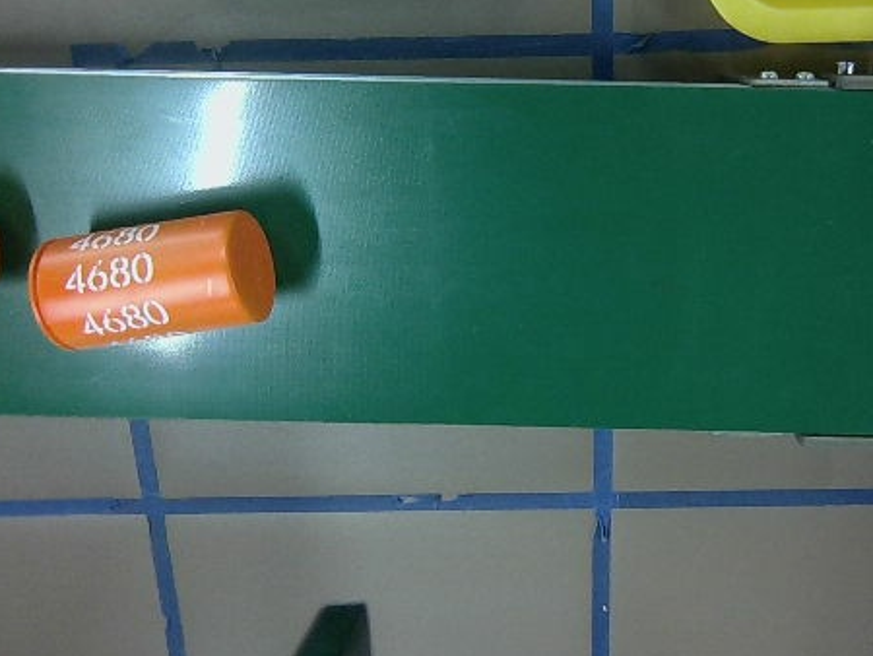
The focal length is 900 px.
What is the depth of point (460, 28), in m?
0.418
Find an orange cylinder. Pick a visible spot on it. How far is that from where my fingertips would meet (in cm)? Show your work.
Where the fingertips would meet: at (638, 618), depth ≈ 16.0 cm
Orange cylinder: at (183, 274), depth ≈ 35.2 cm
Ahead = object depth - fingertip depth = 35.2 - 16.0 = 19.2 cm
Right of the fingertips ≈ -16.4 cm
Down from the fingertips ≈ -6.5 cm
Total distance = sqrt(ahead^2 + right^2 + down^2) = sqrt(19.2^2 + (-16.4)^2 + (-6.5)^2) = 26.1 cm
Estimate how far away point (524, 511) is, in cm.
49.0
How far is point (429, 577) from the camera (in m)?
0.502
